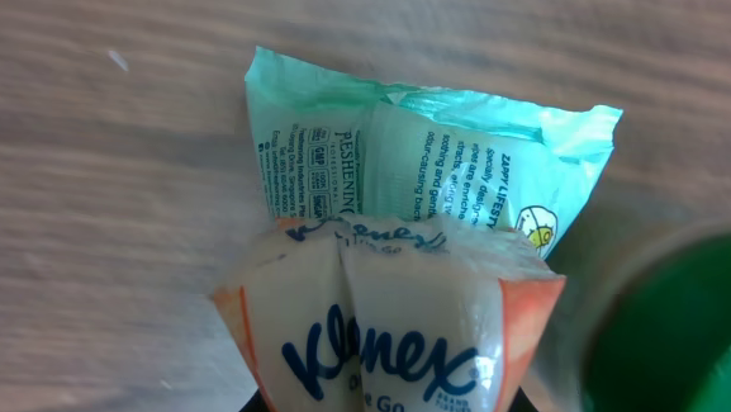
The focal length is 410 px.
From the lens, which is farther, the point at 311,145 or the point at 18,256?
the point at 18,256

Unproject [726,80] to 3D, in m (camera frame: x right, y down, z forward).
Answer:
(0.125, -0.043, 0.136)

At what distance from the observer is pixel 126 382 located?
0.14 meters

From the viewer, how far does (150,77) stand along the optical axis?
4.88 inches

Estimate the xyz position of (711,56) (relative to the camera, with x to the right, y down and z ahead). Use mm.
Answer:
(117, -51, 134)

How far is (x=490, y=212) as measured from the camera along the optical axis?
3.43 inches

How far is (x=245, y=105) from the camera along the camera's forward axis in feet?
0.42

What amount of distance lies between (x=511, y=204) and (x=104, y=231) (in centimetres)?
12.3

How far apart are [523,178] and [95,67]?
4.90 inches

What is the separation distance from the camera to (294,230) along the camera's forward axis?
2.95 inches

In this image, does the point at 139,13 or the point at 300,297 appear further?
the point at 139,13

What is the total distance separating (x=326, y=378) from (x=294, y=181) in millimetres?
49

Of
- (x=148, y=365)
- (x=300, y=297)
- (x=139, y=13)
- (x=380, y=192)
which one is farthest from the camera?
(x=148, y=365)

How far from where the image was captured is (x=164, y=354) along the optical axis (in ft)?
0.47

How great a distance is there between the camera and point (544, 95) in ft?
0.44

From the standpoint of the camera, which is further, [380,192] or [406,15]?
[406,15]

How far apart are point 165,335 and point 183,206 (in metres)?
0.05

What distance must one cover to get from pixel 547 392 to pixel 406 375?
0.12 meters

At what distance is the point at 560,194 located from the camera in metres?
0.09

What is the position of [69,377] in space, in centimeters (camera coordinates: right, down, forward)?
(-10.1, 5.8, 14.2)

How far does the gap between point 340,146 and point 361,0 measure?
0.06 metres

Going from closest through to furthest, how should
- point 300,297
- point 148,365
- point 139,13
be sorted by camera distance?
point 300,297 → point 139,13 → point 148,365

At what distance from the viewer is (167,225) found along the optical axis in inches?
5.26
